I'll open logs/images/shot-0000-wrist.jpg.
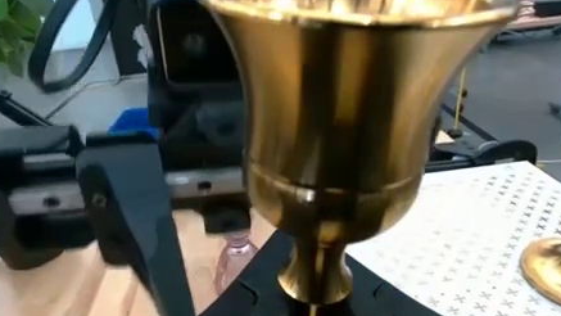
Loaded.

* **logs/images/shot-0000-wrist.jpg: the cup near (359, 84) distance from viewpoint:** 56 mm
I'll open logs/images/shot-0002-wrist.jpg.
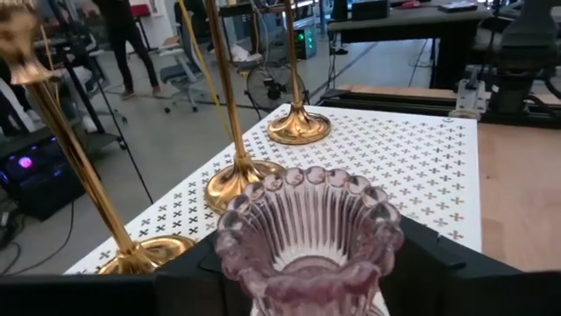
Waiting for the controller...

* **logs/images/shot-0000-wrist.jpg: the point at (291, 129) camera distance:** 62 mm
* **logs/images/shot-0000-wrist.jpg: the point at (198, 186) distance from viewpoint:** 170 mm
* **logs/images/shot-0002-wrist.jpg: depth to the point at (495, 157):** 445 mm
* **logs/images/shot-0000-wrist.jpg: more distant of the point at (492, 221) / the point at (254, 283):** the point at (492, 221)
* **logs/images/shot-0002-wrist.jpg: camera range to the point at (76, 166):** 114 mm
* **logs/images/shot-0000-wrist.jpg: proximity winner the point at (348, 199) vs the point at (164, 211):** the point at (348, 199)
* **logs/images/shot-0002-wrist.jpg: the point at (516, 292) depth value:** 42 mm
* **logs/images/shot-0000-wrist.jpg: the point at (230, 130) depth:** 171 mm
